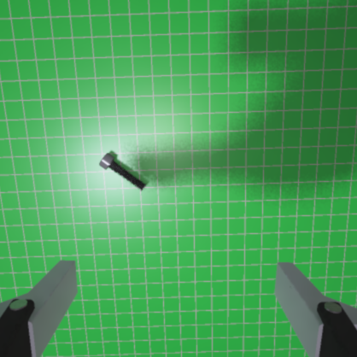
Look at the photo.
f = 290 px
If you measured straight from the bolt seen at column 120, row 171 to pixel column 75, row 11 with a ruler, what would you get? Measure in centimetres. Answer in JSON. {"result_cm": 12.0}
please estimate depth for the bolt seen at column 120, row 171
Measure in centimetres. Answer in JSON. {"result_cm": 23.0}
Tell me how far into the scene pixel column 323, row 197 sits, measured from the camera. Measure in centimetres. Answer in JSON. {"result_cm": 24.5}
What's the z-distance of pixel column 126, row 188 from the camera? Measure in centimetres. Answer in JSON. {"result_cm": 24.2}
